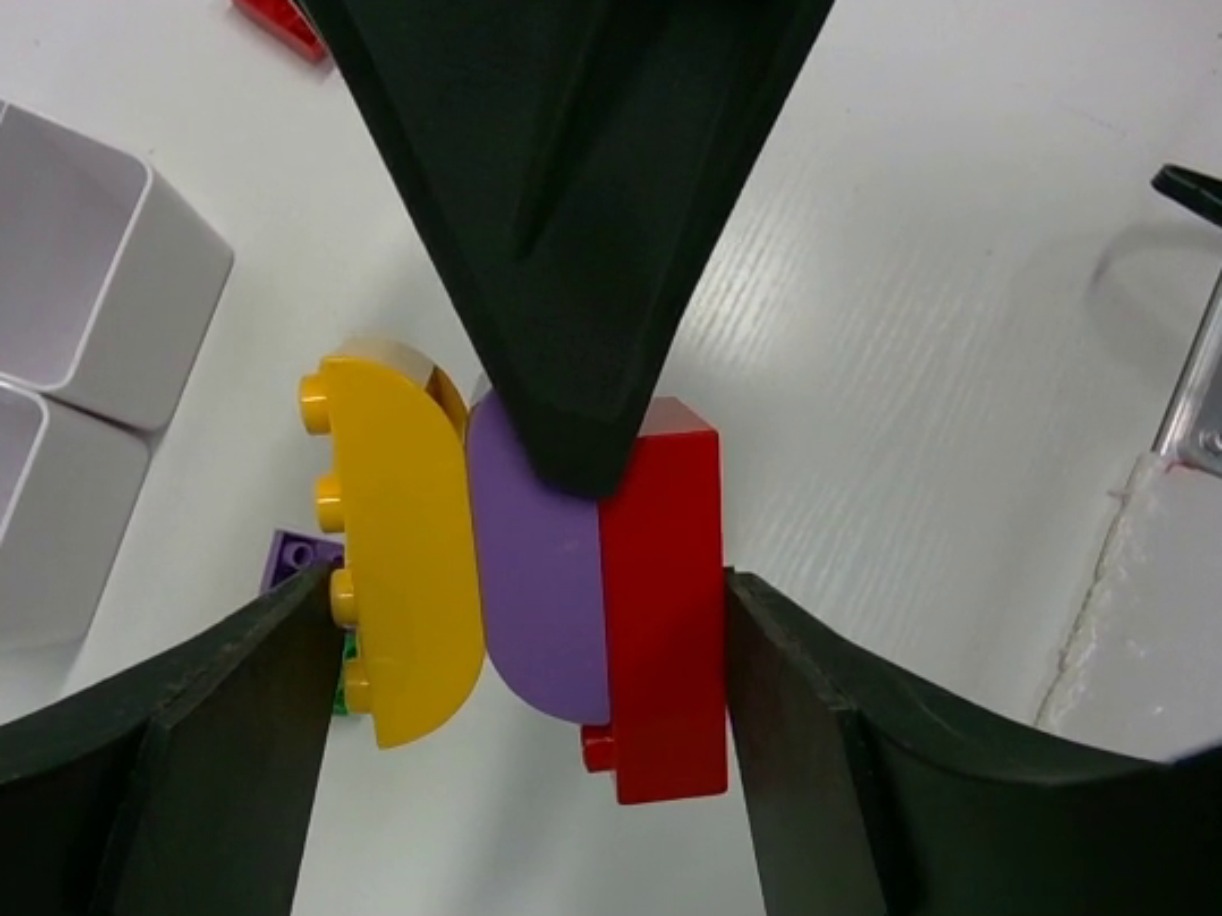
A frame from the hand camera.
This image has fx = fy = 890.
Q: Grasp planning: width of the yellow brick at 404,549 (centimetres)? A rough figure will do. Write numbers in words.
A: Two centimetres.
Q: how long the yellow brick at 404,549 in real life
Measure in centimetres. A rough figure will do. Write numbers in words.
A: Six centimetres.
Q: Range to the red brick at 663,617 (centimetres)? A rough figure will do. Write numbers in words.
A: Fourteen centimetres.
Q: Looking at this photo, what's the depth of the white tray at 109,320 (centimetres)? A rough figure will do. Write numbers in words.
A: Thirty-three centimetres.
